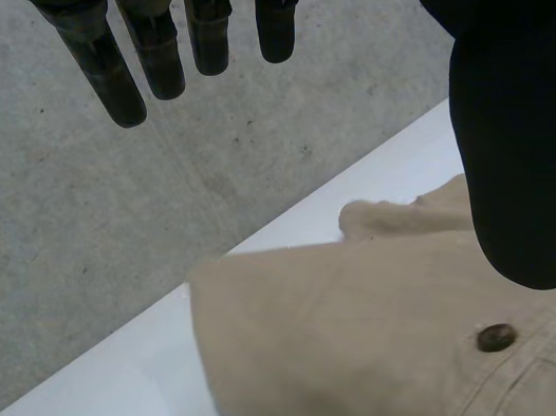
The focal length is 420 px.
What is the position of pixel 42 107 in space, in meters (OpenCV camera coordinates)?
(-0.322, -0.138, 0.575)

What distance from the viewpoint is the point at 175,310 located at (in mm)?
567

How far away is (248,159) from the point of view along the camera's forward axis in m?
0.720

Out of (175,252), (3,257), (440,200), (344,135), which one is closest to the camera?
(440,200)

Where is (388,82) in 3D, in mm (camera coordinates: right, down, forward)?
(231, -262, 866)

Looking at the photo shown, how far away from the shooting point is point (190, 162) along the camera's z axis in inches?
26.45

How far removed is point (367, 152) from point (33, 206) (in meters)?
0.592

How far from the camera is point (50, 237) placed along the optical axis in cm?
57.9

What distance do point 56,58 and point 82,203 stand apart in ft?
0.666

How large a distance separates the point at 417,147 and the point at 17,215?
0.614 meters

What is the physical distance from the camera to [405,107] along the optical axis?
35.00 inches

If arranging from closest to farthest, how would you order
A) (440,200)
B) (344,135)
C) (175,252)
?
(440,200) → (175,252) → (344,135)

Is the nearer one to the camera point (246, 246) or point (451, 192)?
point (451, 192)

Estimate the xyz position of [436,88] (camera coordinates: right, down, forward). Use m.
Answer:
(0.358, -0.272, 0.934)

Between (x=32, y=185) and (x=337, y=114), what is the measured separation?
1.741 ft

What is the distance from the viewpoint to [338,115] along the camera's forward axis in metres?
0.808

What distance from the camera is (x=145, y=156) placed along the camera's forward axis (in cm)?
63.9

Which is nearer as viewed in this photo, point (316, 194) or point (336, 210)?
point (336, 210)

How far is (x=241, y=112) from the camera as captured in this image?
2.339 feet

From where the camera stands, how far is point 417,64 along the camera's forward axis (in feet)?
2.969

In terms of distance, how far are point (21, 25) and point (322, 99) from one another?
1.594 ft

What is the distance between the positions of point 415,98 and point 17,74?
2.418 ft

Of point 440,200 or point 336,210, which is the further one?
point 336,210
